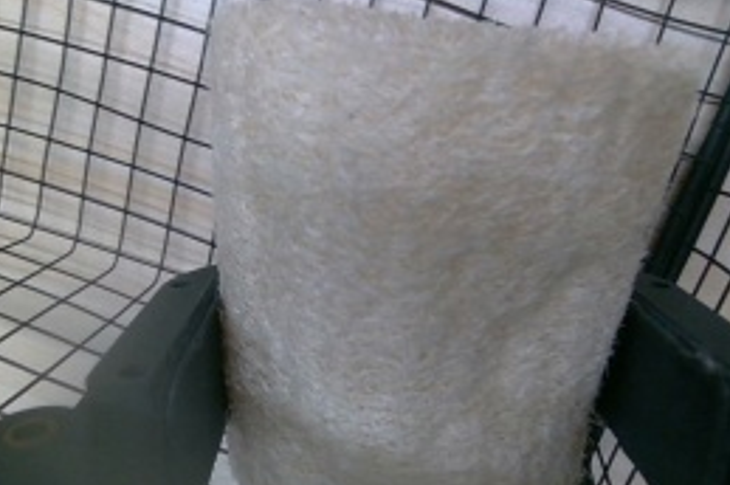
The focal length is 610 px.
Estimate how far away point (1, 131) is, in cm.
17.1
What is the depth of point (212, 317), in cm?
8.3
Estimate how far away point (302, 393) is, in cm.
6.7
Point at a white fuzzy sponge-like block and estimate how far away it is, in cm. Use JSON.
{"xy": [446, 150], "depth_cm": 5.5}
